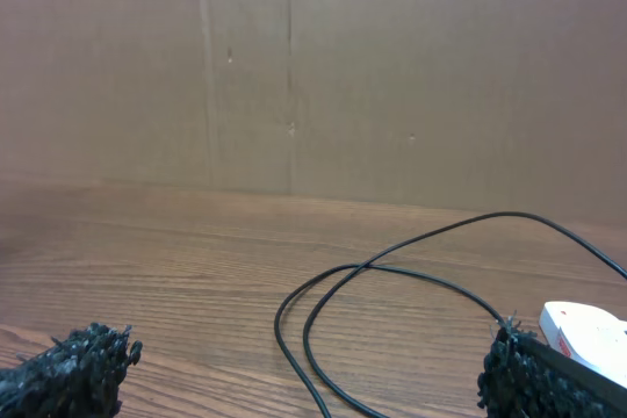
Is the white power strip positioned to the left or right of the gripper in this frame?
Right
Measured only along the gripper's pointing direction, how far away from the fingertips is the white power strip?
15.1 centimeters
